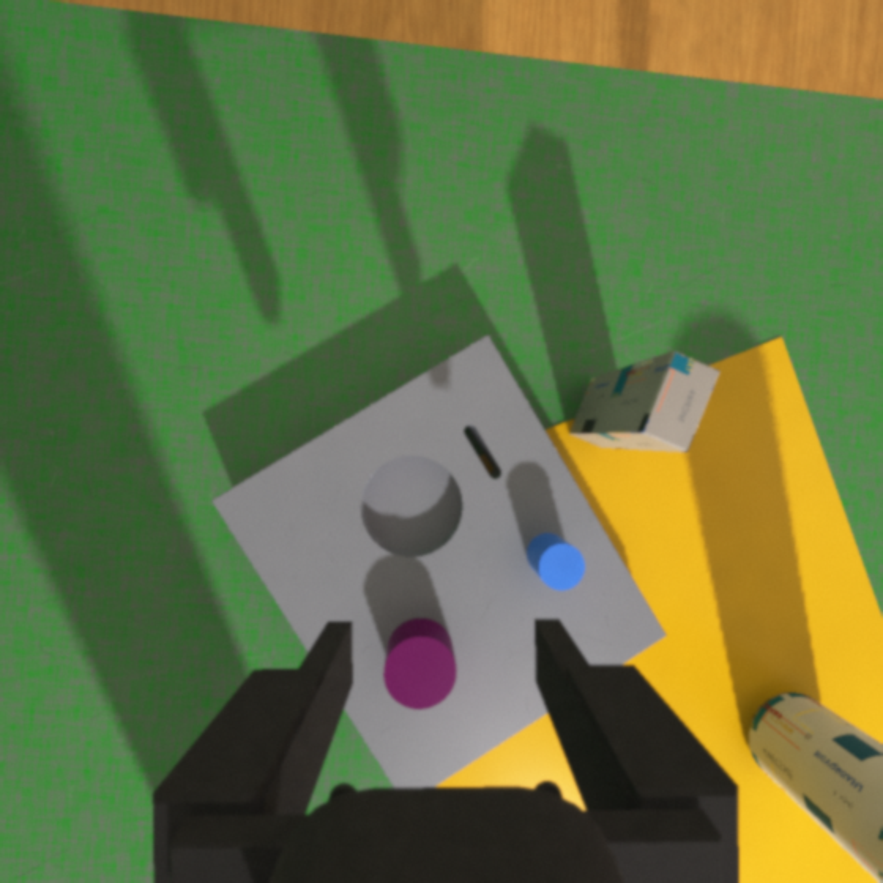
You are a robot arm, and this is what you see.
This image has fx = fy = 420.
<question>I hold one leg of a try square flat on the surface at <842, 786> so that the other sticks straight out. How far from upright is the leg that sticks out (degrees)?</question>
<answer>~90°</answer>
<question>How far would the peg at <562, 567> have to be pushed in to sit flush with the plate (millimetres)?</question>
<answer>~22 mm</answer>
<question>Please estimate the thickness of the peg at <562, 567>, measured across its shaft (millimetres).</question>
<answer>~22 mm</answer>
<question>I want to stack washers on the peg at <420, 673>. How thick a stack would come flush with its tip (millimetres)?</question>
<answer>~20 mm</answer>
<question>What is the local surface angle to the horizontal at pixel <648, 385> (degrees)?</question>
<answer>~90°</answer>
